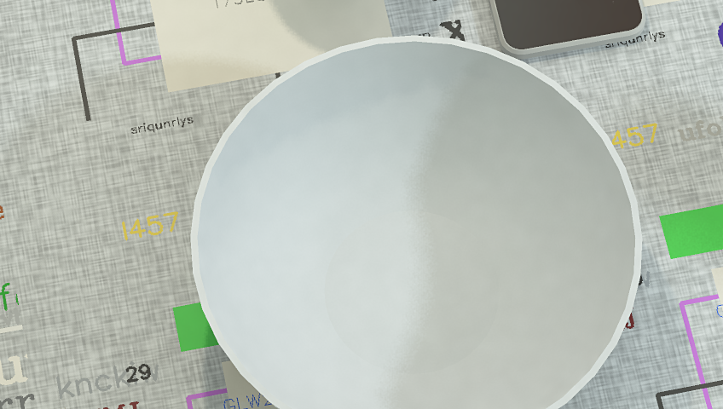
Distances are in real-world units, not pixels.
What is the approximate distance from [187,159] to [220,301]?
10.1 centimetres

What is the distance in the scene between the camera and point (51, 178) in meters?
1.198

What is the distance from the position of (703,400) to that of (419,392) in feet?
0.419

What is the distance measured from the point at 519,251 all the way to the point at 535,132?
0.056m

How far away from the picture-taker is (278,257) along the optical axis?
1169 millimetres

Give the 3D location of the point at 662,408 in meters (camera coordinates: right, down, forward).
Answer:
(0.135, 0.091, 1.158)

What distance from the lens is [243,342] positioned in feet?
3.697

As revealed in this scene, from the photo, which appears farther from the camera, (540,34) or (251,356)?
(540,34)

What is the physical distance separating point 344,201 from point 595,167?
12.0 cm

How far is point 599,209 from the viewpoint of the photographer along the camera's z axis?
114.9 centimetres

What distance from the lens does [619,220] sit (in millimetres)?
1135

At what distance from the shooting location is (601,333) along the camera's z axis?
1.120 metres

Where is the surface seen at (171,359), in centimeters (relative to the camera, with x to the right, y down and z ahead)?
(-8.5, 6.9, 116.4)

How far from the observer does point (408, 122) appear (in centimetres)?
118.3

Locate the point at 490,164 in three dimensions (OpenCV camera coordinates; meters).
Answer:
(0.059, -0.018, 1.184)

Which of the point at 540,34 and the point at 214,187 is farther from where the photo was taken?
the point at 540,34

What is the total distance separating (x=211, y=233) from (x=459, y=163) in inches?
5.04

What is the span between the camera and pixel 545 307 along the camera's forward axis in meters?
1.163

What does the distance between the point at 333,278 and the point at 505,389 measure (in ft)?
0.314

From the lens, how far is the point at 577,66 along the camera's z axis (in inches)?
48.19
